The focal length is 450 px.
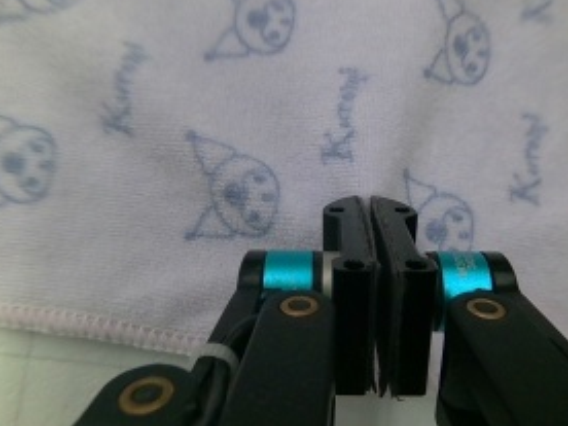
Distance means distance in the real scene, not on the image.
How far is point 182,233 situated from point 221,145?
27 mm

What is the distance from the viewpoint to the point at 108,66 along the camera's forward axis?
129 mm

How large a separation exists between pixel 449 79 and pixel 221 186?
77mm

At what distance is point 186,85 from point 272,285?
72 mm

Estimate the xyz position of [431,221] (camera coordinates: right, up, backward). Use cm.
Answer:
(4.1, -0.2, -12.2)

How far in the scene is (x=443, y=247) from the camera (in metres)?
0.12

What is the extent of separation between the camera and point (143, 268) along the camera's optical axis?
0.12 metres

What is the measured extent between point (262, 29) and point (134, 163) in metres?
0.05

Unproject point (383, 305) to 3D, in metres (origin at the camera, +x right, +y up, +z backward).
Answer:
(0.019, -0.018, -0.085)

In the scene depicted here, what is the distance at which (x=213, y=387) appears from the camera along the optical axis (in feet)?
0.21

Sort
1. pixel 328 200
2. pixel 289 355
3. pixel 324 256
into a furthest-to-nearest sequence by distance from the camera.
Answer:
pixel 328 200 > pixel 324 256 > pixel 289 355

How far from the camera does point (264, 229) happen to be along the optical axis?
0.12 m

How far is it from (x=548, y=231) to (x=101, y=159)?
0.440ft

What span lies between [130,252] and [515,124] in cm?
12.1

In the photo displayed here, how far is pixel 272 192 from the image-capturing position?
124 millimetres

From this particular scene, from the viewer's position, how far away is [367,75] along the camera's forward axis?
0.13 metres

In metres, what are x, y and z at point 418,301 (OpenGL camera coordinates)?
(0.024, -0.016, -0.078)

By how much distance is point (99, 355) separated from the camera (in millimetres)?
121

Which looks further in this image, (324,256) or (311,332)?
(324,256)

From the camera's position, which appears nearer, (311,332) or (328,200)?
(311,332)

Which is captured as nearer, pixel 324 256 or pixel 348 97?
pixel 324 256

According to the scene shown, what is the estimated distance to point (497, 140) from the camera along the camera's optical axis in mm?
135

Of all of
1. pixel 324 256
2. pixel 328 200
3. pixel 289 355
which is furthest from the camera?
pixel 328 200
